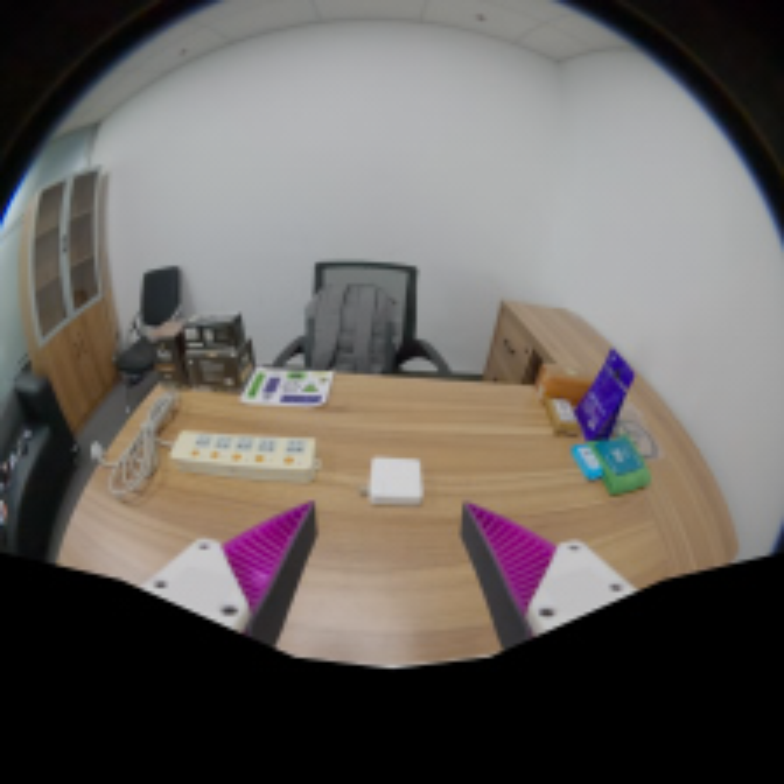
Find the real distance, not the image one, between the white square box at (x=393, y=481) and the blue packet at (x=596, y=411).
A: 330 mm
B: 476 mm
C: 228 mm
B
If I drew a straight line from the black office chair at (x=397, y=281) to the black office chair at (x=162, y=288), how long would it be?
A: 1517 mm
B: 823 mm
A
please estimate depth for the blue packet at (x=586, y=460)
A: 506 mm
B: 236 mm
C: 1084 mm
A
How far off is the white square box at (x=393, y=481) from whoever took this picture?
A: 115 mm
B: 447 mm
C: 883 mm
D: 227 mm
B
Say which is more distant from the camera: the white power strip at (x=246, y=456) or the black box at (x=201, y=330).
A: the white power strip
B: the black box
B
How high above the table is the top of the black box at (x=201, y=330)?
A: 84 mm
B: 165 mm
B
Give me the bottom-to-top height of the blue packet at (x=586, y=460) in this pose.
22 mm.
